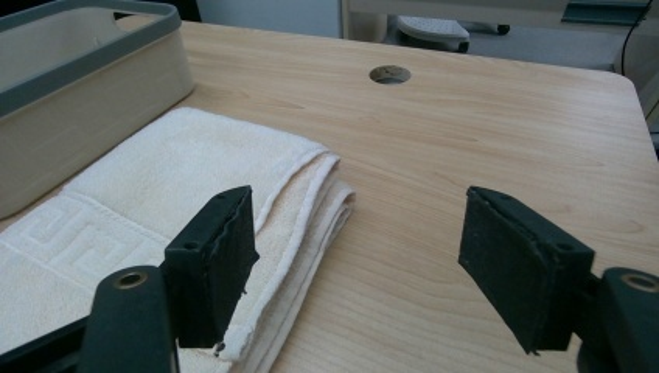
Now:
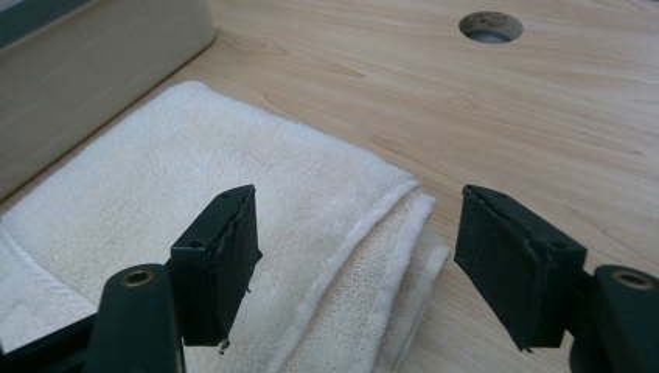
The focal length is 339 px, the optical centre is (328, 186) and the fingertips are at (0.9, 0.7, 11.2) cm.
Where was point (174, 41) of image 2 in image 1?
[165, 90]
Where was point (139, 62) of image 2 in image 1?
[139, 104]
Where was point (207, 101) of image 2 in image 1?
[199, 114]
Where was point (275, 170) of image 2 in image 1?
[244, 147]
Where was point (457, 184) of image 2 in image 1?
[365, 164]
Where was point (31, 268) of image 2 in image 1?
[95, 204]
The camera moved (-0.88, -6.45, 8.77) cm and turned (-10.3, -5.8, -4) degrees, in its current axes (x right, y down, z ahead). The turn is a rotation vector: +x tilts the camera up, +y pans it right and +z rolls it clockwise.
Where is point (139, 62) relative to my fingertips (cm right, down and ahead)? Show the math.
Same point in image 1: (139, 104)
Lens distortion: small
With the camera's turn undone = (139, 104) rotated by (10.3, 5.8, 4) degrees = (180, 29)
Parallax in x = 180 − 139 = 41 px
Pixels from centre = 180 − 328 = -148 px
Depth = (focal length × move right − pixels from centre × move ahead) ÷ parallax = (339 × (-0.88) − (-148) × 8.77) ÷ 41 = (-298.32 − (-1297.96)) ÷ 41 = 999.64 ÷ 41 = 24.4 cm
Right of the camera ≈ -13.8 cm
Down from the camera ≈ -9.0 cm
Offset = (right, down, depth) − fingertips = (-13.8, -9.0, 24.4) − (0.9, 0.7, 11.2) = (-14.7, -9.7, 13.2) cm
Would closing now pinch that exact spot? no
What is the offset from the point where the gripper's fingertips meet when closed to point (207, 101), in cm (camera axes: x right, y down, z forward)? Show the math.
Same point in image 1: (199, 114)
Lens distortion: small
With the camera's turn undone = (199, 114) rotated by (10.3, 5.8, 4) degrees = (238, 43)
Parallax in y = 43 − 101 = -58 px
Pixels from centre = 43 − 186 = -143 px
Depth = (focal length × move down − pixels from centre × move ahead) ÷ parallax = (339 × (-6.45) − (-143) × 8.77) ÷ (-58) = (-2186.55 − (-1254.11)) ÷ (-58) = -932.44 ÷ (-58) = 16.1 cm
Right of the camera = (x − centre x) × depth ÷ focal length = (207 − 328) × 16.1 ÷ 339 = -5.7 cm
Down from the camera = (y − centre y) × depth ÷ focal length = (101 − 186) × 16.1 ÷ 339 = -4.0 cm
Offset = (right, down, depth) − fingertips = (-5.7, -4.0, 16.1) − (0.9, 0.7, 11.2) = (-6.6, -4.7, 4.9) cm
Would closing now pinch that exact spot? no
